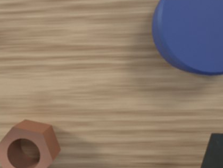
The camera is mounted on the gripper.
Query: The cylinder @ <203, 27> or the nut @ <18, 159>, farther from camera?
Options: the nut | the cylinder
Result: the nut
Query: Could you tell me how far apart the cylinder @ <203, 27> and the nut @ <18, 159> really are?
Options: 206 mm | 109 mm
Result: 109 mm
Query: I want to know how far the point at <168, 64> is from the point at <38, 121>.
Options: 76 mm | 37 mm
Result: 76 mm
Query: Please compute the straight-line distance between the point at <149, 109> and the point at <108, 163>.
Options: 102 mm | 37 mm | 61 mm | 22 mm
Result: 37 mm
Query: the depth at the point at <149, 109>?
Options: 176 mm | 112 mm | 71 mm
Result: 112 mm
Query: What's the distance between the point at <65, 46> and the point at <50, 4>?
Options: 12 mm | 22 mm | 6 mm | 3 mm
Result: 22 mm
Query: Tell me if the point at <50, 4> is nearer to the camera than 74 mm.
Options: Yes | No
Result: No
